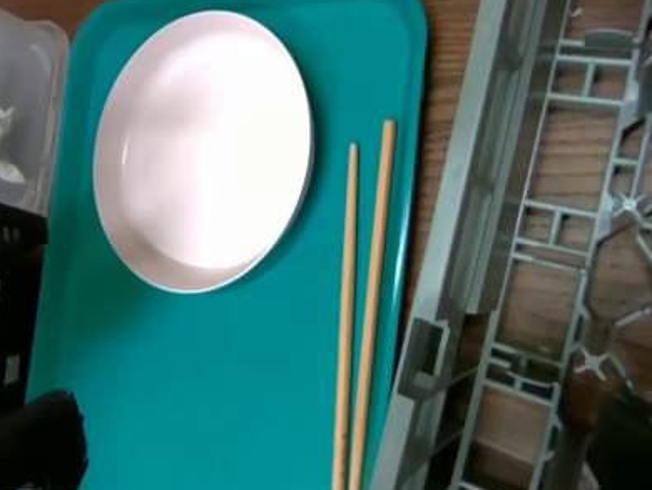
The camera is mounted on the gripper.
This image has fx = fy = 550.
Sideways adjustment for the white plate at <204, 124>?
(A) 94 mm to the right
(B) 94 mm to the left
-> (B) 94 mm to the left
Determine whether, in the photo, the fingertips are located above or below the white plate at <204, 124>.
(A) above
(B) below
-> (B) below
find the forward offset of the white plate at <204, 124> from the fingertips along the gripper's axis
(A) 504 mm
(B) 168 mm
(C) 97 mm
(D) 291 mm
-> (D) 291 mm
